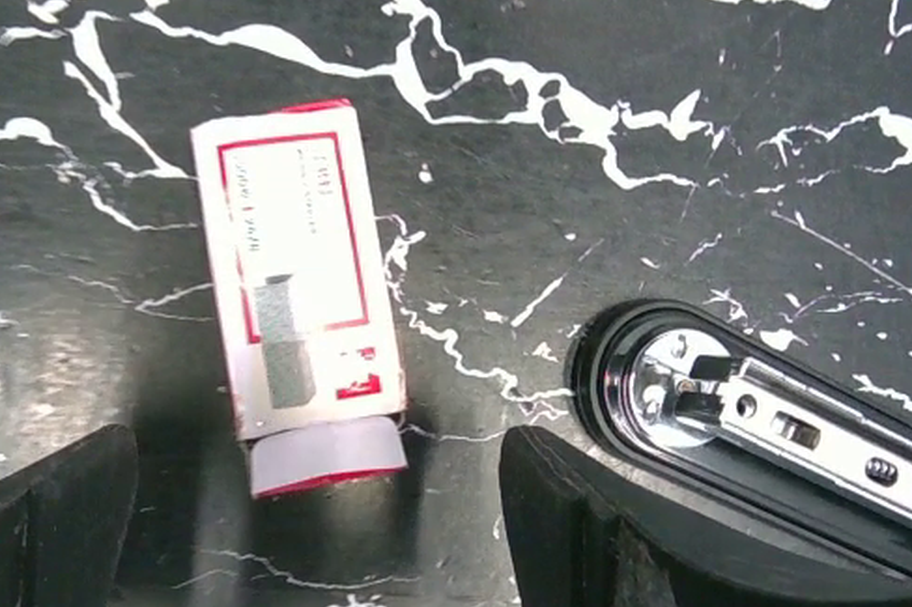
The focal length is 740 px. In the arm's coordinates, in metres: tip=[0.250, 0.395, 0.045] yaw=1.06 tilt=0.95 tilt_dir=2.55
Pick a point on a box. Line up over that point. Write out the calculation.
Box: at (305, 310)
Where the gripper would land: (314, 436)
Error right in the picture ≈ -0.001 m
Error up in the picture ≈ 0.027 m
Picture right, in the arm's axes = (cos(yaw), sin(yaw)) = (cos(1.06), sin(1.06)) = (0.489, 0.872)
Picture up, in the arm's axes = (-sin(yaw), cos(yaw)) = (-0.872, 0.489)
Move = error right × picture right + error up × picture up = -0.001 × (0.489, 0.872) + 0.027 × (-0.872, 0.489) = (-0.024, 0.012) m
New position = tip + move = (0.250, 0.395) + (-0.024, 0.012) = (0.226, 0.407) m
Length of the move = √((-0.024)² + 0.012²) = 0.027 m
Lined up before moving (within 0.02 m)? 0.027 ≥ 0.02, so no
